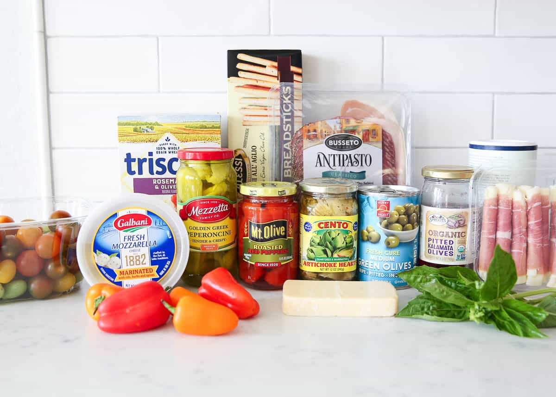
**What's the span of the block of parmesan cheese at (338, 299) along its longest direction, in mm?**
124mm.

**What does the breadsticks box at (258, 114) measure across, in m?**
0.09m.

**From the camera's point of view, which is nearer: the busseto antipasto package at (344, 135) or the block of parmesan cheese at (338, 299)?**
The block of parmesan cheese.

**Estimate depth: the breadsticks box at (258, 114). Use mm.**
1007mm.

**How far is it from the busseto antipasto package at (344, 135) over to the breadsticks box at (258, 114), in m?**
0.11m.

